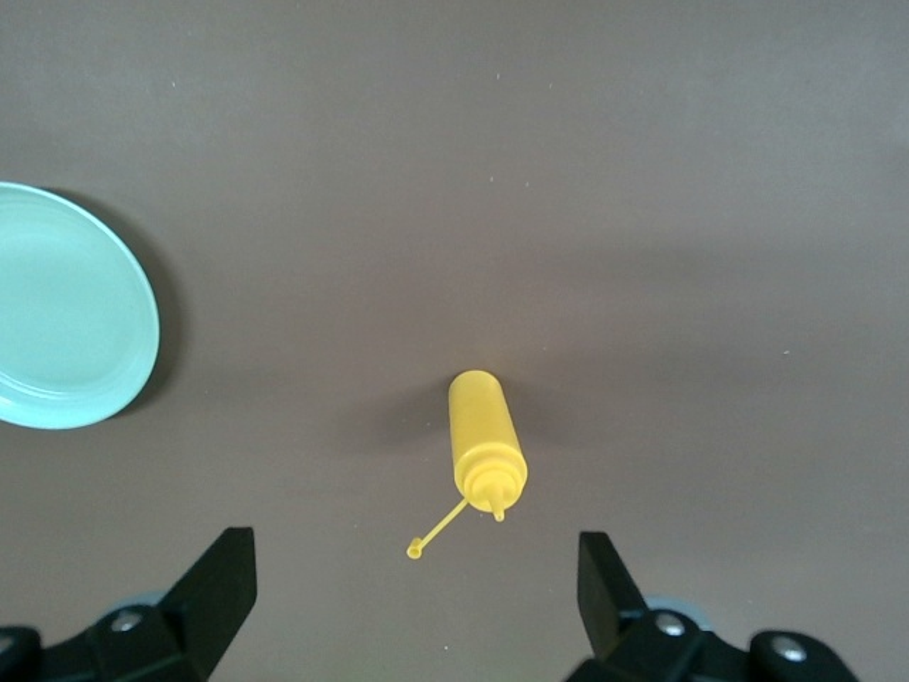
To grasp the yellow squeeze bottle @ (x=490, y=468), the jaws have to slide right.
The z-distance from the camera to the yellow squeeze bottle @ (x=490, y=468) is 35 cm.
